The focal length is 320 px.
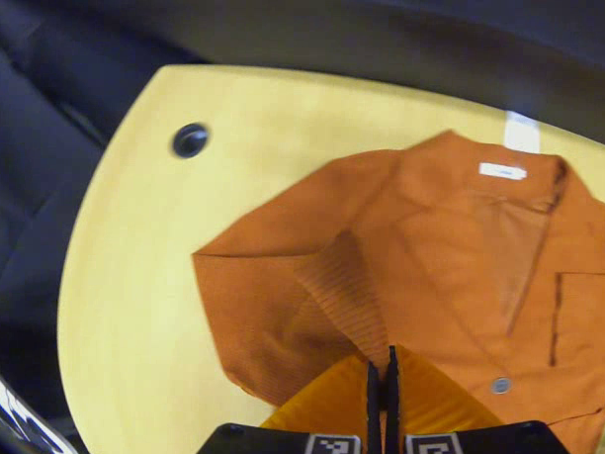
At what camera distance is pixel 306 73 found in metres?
0.38

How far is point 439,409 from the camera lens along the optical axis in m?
0.08

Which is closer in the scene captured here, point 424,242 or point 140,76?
point 424,242

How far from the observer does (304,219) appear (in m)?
0.32

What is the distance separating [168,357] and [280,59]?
1.346 feet

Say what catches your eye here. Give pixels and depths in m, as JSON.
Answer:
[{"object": "orange buttoned garment", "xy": [467, 274], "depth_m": 0.276}, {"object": "pale wooden table", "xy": [150, 333], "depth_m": 0.313}]

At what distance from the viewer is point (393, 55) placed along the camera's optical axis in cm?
26.8

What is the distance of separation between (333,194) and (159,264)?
215 mm

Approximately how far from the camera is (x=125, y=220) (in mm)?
356

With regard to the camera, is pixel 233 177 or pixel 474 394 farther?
pixel 233 177

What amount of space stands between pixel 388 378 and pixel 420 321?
0.18 meters

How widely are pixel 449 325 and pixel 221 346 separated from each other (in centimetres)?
22.9

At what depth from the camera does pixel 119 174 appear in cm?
37.8

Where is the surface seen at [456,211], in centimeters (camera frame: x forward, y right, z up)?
(29.5, 15.6, 1.8)

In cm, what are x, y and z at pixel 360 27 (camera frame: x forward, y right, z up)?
(23.1, 3.8, 20.5)

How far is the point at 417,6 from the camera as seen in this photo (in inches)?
6.99

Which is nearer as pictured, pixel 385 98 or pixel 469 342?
pixel 469 342

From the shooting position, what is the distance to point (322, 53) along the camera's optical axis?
30.5 centimetres
